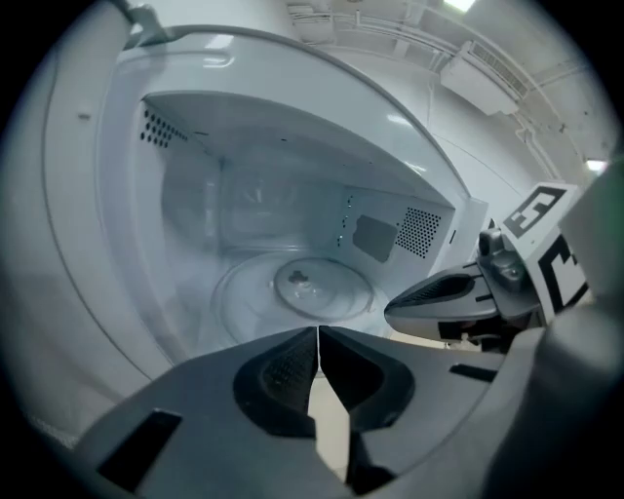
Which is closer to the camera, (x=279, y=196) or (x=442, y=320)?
(x=442, y=320)

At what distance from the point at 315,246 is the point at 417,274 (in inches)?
9.66

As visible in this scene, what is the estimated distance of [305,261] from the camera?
0.997 ft

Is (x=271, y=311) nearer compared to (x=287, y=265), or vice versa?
(x=271, y=311)

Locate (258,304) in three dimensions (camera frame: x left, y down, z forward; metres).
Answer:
(0.078, 0.074, 0.187)

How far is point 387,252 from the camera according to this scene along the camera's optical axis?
250 mm

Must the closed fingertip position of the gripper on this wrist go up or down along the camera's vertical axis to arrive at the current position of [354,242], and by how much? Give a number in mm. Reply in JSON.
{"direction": "up", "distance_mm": 72}

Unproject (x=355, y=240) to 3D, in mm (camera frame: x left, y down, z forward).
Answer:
(-88, -23, 322)

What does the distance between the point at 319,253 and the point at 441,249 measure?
26.3 centimetres

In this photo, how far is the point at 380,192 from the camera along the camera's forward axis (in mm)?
255

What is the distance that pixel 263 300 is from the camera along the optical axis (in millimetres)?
196

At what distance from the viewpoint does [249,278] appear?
0.755ft

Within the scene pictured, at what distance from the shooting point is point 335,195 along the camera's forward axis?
34.0 cm

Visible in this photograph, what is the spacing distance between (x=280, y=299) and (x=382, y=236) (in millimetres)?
209

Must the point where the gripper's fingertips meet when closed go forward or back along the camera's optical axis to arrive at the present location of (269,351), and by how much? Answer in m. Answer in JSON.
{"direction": "back", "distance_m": 0.040}

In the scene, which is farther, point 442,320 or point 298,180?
point 298,180

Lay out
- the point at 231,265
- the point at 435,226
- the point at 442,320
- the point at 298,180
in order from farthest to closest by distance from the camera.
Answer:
the point at 298,180
the point at 231,265
the point at 435,226
the point at 442,320

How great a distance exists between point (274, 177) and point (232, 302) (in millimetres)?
241

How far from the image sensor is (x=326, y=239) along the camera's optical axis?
1.261 feet

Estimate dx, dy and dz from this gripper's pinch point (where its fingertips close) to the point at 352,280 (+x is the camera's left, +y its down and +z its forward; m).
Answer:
(-0.062, 0.004, 0.163)

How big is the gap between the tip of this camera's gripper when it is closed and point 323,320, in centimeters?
8.5

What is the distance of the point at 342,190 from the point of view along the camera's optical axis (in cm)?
34.0

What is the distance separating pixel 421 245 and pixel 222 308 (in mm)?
297

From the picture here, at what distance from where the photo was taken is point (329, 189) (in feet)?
1.078

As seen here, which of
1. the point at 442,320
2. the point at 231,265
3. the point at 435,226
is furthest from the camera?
the point at 231,265

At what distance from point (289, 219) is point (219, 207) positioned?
148mm

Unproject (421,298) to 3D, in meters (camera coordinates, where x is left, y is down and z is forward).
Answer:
(-0.108, 0.049, 0.127)
